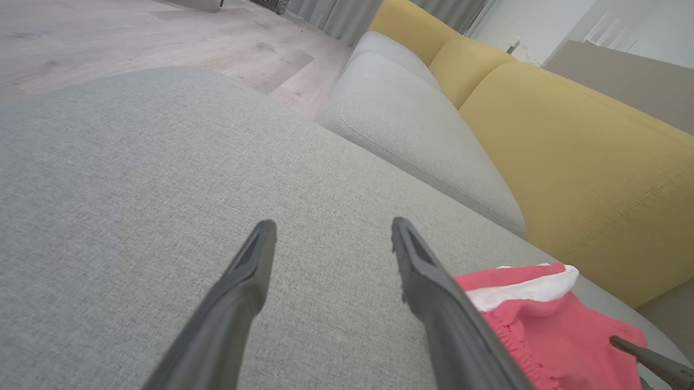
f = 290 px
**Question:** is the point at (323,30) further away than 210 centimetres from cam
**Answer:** yes

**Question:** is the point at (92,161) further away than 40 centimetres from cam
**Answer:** no

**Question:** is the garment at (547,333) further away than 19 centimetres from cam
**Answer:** yes

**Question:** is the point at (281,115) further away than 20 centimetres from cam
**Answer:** yes

